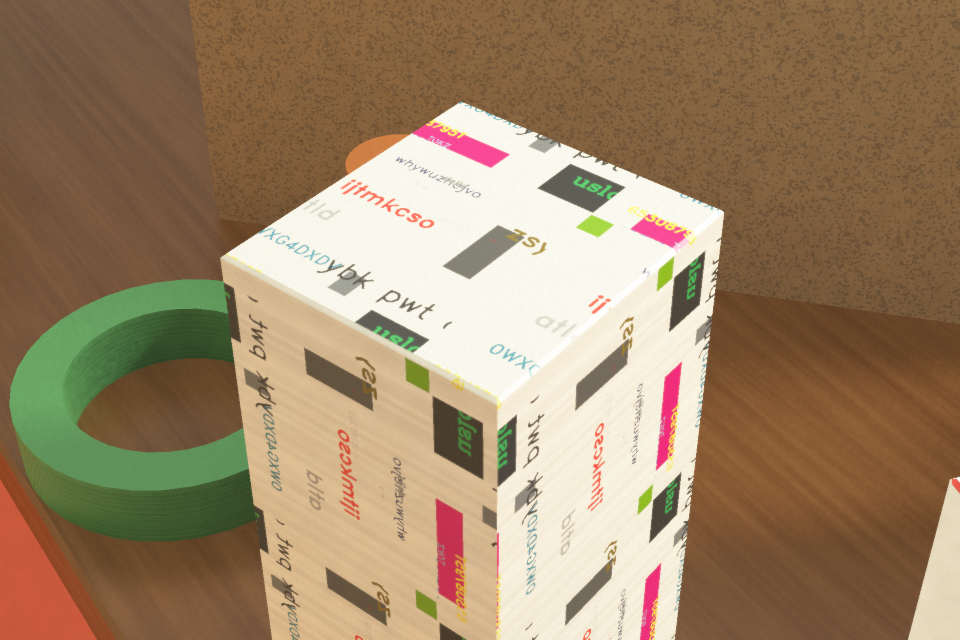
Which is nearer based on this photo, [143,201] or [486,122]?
[486,122]

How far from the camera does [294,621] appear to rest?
0.355 m

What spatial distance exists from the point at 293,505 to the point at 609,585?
71 millimetres

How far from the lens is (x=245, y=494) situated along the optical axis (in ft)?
1.684

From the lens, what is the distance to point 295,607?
13.82 inches

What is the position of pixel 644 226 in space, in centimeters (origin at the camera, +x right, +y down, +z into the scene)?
(3.2, -1.8, 30.3)

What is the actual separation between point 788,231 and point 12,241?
316 mm

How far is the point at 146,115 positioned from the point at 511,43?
22.4 cm

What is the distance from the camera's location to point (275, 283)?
0.290 metres

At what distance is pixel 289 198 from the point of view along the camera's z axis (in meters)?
0.642

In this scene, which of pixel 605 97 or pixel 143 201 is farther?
pixel 143 201

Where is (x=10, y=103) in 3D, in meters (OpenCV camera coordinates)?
(-0.220, -0.102, 0.731)

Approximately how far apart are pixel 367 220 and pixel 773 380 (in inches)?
11.99

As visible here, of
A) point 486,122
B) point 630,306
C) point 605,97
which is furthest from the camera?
point 605,97

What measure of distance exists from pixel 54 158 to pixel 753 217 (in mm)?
313

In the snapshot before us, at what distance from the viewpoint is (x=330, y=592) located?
0.337 m

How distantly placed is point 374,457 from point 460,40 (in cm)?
30.8

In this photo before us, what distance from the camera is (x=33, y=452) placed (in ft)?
1.685

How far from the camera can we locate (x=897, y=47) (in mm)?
537

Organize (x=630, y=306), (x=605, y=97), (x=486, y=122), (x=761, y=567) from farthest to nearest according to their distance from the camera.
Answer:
(x=605, y=97) > (x=761, y=567) > (x=486, y=122) > (x=630, y=306)

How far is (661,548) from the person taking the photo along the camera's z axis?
14.01 inches

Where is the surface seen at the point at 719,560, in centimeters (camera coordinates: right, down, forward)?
(7.8, 7.8, 50.8)

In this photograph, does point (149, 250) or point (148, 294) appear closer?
point (148, 294)
